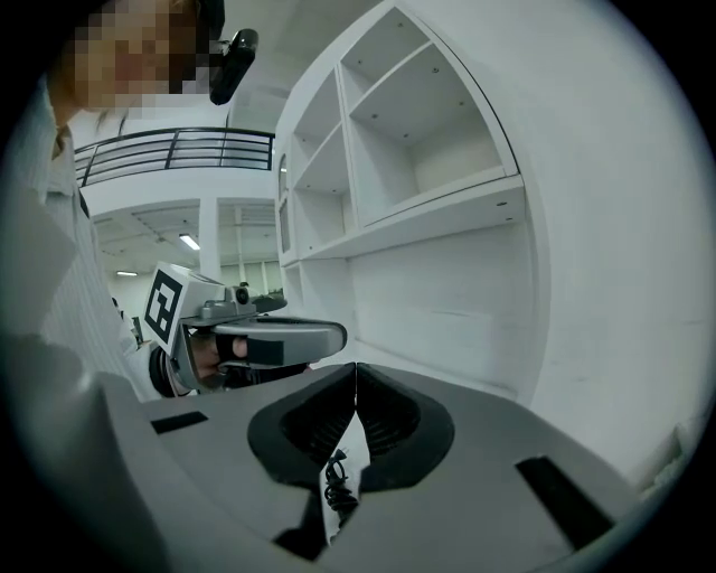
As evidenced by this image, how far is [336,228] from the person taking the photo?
0.757 m

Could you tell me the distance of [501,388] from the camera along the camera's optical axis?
32.6 centimetres

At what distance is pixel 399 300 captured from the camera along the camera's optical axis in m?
0.594

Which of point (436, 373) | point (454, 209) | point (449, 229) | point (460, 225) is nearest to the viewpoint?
point (454, 209)

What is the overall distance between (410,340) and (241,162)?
9.798ft

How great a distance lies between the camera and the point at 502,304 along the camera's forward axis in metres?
0.336

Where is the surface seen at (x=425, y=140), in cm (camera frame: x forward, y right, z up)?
(39.9, 20.1, 43.1)

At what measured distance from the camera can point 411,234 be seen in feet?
1.274

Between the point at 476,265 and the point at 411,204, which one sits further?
the point at 476,265

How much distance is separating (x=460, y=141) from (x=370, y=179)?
27.8 cm

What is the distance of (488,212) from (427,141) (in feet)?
1.160

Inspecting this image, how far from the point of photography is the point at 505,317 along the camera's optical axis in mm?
332

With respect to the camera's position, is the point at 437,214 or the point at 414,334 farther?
the point at 414,334

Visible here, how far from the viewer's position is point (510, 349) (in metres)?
0.320

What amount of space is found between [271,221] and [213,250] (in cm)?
150.7

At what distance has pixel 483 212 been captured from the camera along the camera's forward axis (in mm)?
224

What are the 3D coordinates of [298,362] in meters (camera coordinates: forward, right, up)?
(0.116, -0.045, -0.059)

